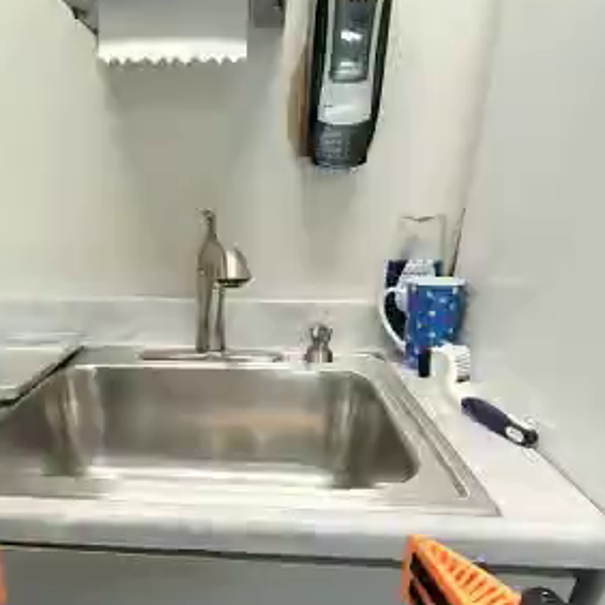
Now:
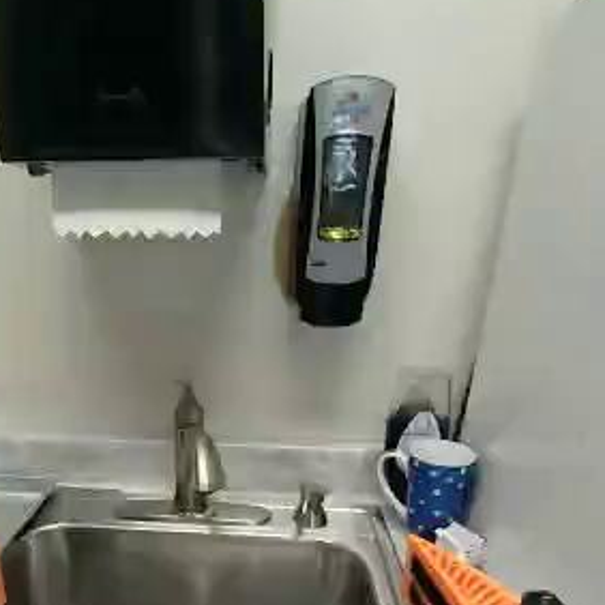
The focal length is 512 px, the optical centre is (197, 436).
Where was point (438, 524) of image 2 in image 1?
[433, 344]
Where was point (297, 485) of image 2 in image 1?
[305, 331]
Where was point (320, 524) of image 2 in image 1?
[328, 360]
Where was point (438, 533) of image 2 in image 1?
[433, 350]
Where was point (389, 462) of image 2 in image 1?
[389, 298]
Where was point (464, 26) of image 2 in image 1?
out of view
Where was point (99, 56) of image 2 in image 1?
out of view
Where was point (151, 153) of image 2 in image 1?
out of view
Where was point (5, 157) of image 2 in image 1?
out of view
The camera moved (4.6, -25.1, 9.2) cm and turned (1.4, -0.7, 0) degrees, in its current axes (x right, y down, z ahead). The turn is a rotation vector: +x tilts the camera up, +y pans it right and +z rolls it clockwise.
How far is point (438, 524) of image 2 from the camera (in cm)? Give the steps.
Match in image 1: (433, 344)
Lens distortion: small
Corrected for the turn = (433, 344) rotated by (-1.4, 0.7, 0) degrees = (440, 356)
Parallax in y = 356 - 524 = -168 px
Pixels from centre = 356 - 436 = -80 px
Depth = (focal length * move down - pixels from centre * move ahead) / parallax = (512 * (-25.1) - (-80) * 9.2) / (-168) = (-12851.2 - (-736)) / (-168) = -12115.2 / (-168) = 72.1 cm
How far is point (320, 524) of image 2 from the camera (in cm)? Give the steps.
Match in image 1: (328, 360)
Lens distortion: small
Corrected for the turn = (328, 360) rotated by (-1.4, 0.7, 0) degrees = (334, 373)
Parallax in y = 373 - 524 = -151 px
Pixels from centre = 373 - 436 = -63 px
Depth = (focal length * move down - pixels from centre * move ahead) / parallax = (512 * (-25.1) - (-63) * 9.2) / (-151) = (-12851.2 - (-579.6)) / (-151) = -12271.6 / (-151) = 81.3 cm
